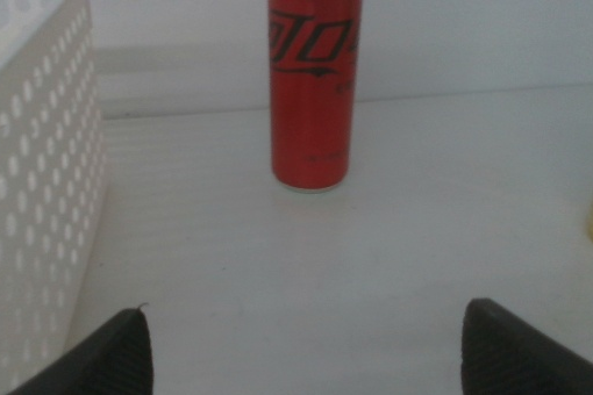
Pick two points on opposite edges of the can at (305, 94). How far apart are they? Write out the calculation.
Actual span ≈ 5.2 cm
Edge pixels: (270, 94), (354, 94)
Span in pixels = 354 - 270 = 84 px
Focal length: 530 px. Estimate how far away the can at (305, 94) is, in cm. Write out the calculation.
Distance = focal length × actual span / span in pixels = 530 × 5.2 / 84 = 32.8 cm
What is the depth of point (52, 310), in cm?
24.2
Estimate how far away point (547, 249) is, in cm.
32.0
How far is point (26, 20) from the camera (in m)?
0.33
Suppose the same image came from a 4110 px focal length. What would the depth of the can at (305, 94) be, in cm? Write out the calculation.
Distance = focal length × actual span / span in pixels = 4110 × 5.2 / 84 = 254.4 cm
